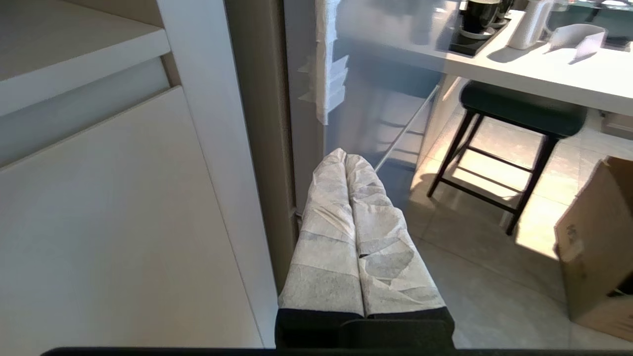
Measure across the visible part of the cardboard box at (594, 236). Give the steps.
Real size ≈ 58.0 cm
Opposite edges: (594, 170), (594, 329)
Size in pixels = 329 - 170 = 159 px
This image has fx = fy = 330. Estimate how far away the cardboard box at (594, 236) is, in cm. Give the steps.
Distance from the camera = focal length * real size / size in pixels = 330 * 58.0 / 159 = 120.4 cm
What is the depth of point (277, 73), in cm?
35.4
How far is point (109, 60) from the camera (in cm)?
22.7
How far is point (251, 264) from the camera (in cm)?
51.6
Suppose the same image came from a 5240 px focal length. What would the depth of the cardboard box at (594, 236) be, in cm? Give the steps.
Distance from the camera = focal length * real size / size in pixels = 5240 * 58.0 / 159 = 1911.4 cm
